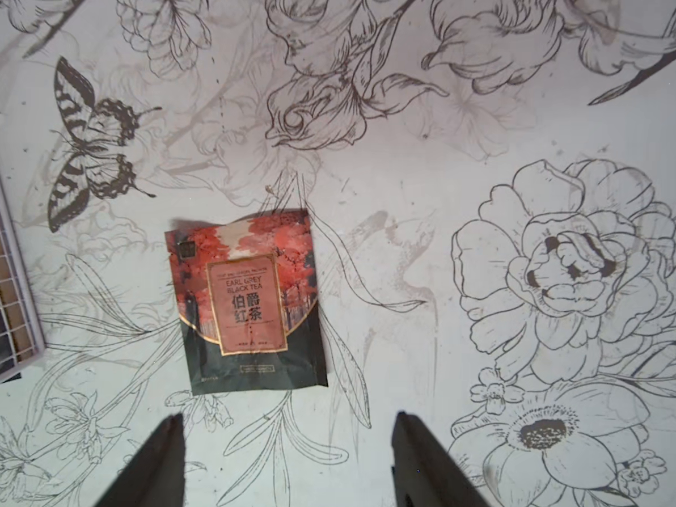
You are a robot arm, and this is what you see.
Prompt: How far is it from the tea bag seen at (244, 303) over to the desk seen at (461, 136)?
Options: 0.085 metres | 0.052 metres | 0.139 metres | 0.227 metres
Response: 0.139 metres

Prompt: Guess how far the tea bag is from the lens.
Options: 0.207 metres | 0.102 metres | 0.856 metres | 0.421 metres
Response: 0.207 metres

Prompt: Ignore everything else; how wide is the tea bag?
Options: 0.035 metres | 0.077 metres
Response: 0.077 metres

